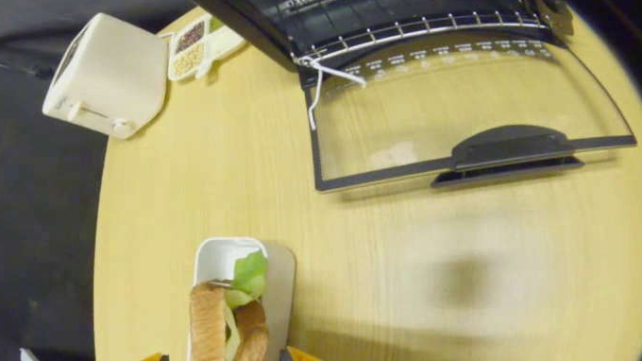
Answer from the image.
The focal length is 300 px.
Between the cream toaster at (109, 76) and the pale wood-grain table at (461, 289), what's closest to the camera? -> The pale wood-grain table, I think.
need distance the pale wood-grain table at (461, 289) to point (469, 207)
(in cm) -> Just about 6.7 centimeters.
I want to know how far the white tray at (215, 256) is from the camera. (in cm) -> The depth is 24.1 centimeters.
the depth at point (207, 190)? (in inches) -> About 12.4 inches.
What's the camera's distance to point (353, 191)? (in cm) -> Roughly 25.1 centimeters from the viewpoint.
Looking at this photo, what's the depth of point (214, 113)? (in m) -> Roughly 0.353 meters.
